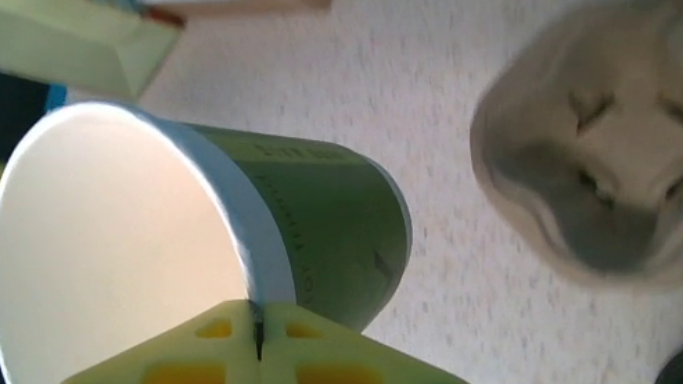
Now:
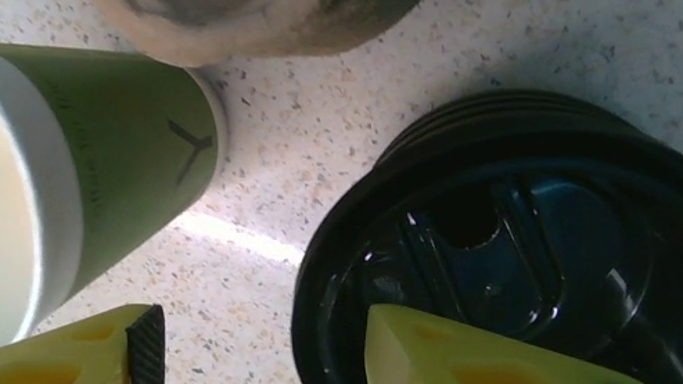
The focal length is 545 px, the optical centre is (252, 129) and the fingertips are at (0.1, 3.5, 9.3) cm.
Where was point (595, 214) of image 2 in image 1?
out of view
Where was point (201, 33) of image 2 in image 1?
[604, 277]
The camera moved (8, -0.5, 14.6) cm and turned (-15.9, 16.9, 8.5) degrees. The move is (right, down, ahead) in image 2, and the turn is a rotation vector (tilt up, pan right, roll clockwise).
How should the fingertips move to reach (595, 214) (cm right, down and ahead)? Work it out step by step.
Same point in image 1: out of view, so can't triangulate
Estimated depth ≈ 12.2 cm
Right of the camera = (x − centre x) × depth ÷ focal length = (595 − 252) × 12.2 ÷ 545 = 7.7 cm
Down from the camera = (y − centre y) × depth ÷ focal length = (214 − 129) × 12.2 ÷ 545 = 1.9 cm
From the fingertips = (right, down, depth) − fingertips = (7.7, 1.9, 12.2) − (0.1, 3.5, 9.3) = (7.6, -1.6, 2.9) cm
Between the fingers? no
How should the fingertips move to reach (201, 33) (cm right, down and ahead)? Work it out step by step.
Same point in image 1: (604, 277)
Lens distortion: small
Corrected for the turn = (604, 277) rotated by (15.9, -16.9, -8.5) degrees = (407, 79)
Shift in x = 407 − 201 = 206 px
Pixels from centre = 407 − 252 = 155 px
Depth = (focal length × move right − pixels from centre × move ahead) ÷ shift = (545 × 8 − 155 × 14.6) ÷ 206 = (4360 − 2263) ÷ 206 = 2097 ÷ 206 = 10.2 cm
Right of the camera = (x − centre x) × depth ÷ focal length = (201 − 252) × 10.2 ÷ 545 = -1.0 cm
Down from the camera = (y − centre y) × depth ÷ focal length = (33 − 129) × 10.2 ÷ 545 = -1.8 cm
From the fingertips = (right, down, depth) − fingertips = (-1.0, -1.8, 10.2) − (0.1, 3.5, 9.3) = (-1.1, -5.3, 0.9) cm
Between the fingers? no
